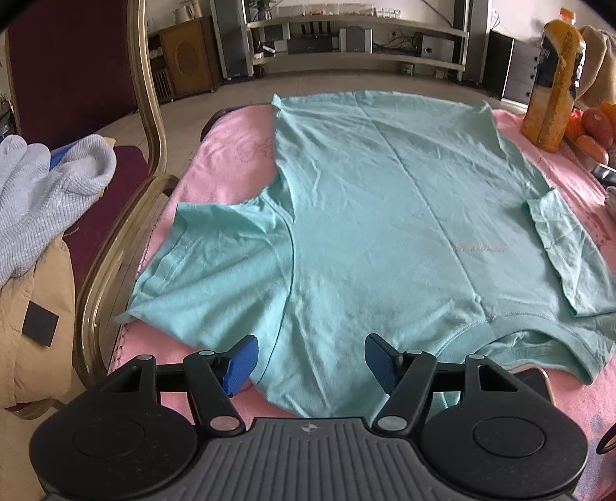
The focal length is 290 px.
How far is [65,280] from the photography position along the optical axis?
16.1 centimetres

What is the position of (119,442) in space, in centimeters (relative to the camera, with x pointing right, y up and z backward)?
(-4.4, -3.9, -4.5)

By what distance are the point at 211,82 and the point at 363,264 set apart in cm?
213.7

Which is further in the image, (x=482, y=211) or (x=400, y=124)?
(x=400, y=124)

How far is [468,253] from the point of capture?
22.2cm

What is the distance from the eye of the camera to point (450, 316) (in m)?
0.186

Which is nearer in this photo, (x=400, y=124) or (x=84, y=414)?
(x=84, y=414)

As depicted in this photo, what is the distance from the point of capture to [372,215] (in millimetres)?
255

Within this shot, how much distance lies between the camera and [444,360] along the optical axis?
0.545 feet

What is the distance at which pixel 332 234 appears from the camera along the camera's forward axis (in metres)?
0.242

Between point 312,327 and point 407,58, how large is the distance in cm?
228.3

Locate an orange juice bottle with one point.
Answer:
(554, 76)

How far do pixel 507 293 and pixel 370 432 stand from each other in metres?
0.200

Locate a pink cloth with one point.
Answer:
(230,146)

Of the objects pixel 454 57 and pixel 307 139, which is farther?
pixel 454 57

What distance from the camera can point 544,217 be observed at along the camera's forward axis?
0.802 feet

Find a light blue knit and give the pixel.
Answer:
[46, 181]

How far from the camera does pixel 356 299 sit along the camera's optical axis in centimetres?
20.2

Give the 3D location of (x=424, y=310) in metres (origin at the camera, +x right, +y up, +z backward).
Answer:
(0.081, -0.029, -0.193)

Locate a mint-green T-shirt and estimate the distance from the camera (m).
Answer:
(370,216), 0.255 m

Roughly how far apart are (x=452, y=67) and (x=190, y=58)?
194.5 centimetres
